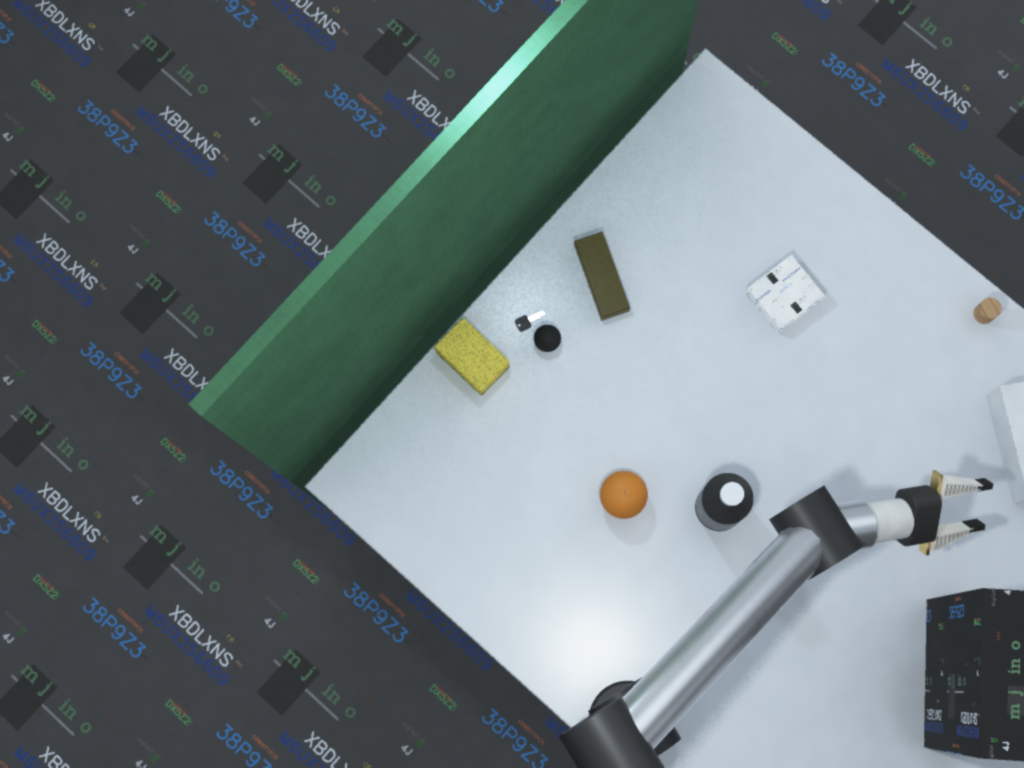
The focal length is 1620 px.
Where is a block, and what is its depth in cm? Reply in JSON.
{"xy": [601, 276], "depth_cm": 231.9}
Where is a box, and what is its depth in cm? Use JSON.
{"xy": [975, 674], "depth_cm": 196.6}
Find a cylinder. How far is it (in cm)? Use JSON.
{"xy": [987, 310], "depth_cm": 228.2}
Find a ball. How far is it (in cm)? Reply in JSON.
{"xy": [547, 338], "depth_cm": 229.0}
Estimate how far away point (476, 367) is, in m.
2.283
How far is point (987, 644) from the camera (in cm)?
194.5
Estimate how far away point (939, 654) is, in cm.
215.6
